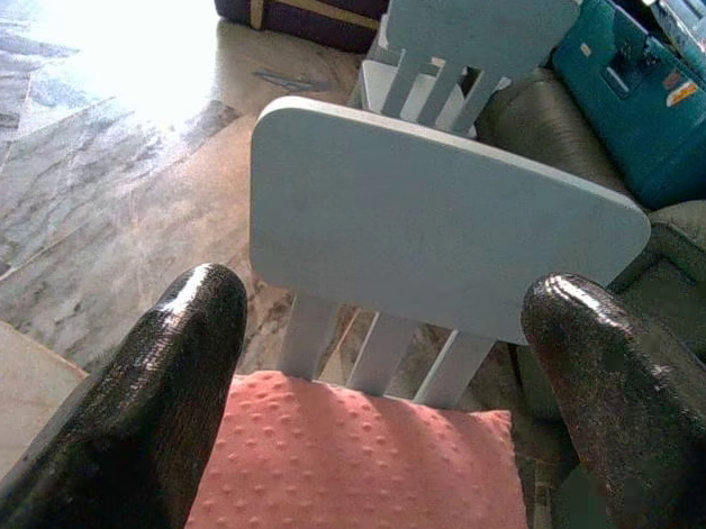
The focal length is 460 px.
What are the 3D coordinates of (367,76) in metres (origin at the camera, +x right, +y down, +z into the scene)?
(0.037, -0.487, 1.171)

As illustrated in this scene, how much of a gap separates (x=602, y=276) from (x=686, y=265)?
288 mm

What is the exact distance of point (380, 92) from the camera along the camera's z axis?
1.11 metres

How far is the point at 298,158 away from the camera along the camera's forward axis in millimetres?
382

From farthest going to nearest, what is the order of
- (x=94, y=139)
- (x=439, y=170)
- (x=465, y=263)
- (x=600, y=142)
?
(x=94, y=139), (x=600, y=142), (x=465, y=263), (x=439, y=170)

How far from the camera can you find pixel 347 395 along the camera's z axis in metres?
0.53

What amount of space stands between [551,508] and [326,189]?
0.81 m

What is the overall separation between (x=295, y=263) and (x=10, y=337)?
70.1cm

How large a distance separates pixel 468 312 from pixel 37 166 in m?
1.11

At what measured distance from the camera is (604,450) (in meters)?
0.07

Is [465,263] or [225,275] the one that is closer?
[225,275]

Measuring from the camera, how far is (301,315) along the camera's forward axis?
50.1cm

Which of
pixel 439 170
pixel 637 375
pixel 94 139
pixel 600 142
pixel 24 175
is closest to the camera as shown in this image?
pixel 637 375

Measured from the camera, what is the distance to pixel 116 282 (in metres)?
0.96

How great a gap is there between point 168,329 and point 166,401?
0.043ft

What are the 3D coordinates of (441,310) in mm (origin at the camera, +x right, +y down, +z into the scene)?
(94, 49, 481)

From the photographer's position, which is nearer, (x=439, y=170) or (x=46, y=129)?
(x=439, y=170)

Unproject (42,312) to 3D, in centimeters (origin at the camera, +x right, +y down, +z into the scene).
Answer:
(-59.6, 9.3, 87.6)

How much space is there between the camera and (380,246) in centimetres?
43.3

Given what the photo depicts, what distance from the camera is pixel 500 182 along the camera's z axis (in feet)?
1.29

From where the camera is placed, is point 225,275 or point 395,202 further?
point 395,202

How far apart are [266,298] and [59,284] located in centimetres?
41.5

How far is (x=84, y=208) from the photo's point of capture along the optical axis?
105.3 cm
